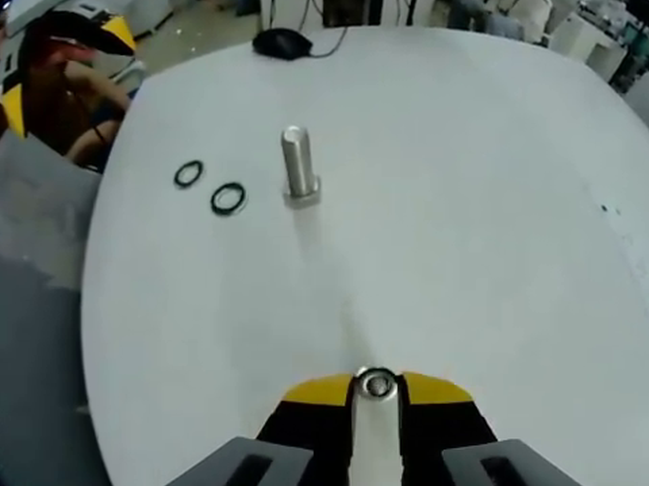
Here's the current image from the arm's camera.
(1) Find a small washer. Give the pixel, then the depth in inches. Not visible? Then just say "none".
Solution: (x=376, y=384), 4.9in
